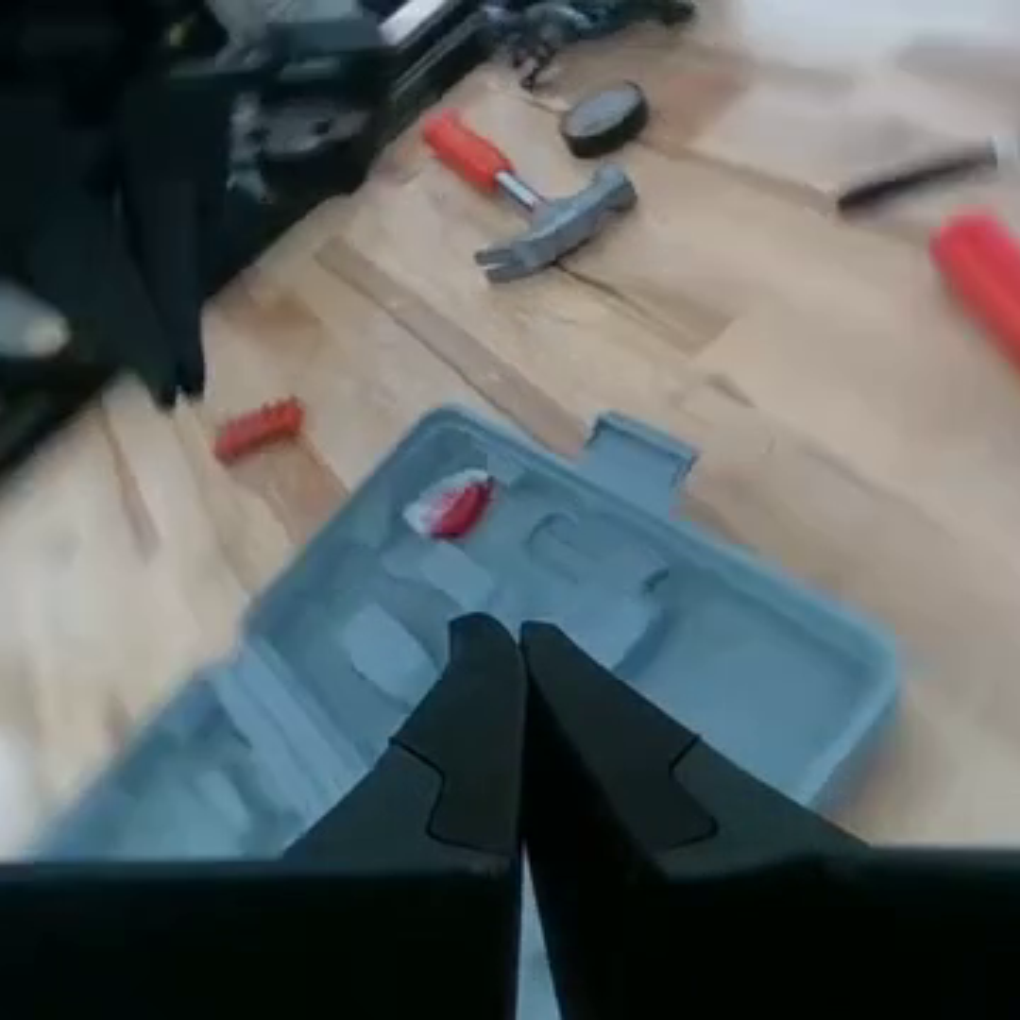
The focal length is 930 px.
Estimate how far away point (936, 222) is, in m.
0.317
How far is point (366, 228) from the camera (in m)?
0.541
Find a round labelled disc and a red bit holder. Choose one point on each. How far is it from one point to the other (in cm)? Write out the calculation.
Round labelled disc: pixel (607, 117), depth ≈ 44.7 cm
Red bit holder: pixel (262, 426), depth ≈ 45.6 cm
Offset across the image ≈ 22.6 cm
Depth offset = 45.6 − 44.7 = 0.9 cm
Straight-line distance = √(offset across the image² + depth offset²) = √(22.6² + 0.9²) = 22.6 cm
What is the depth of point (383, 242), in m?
0.521
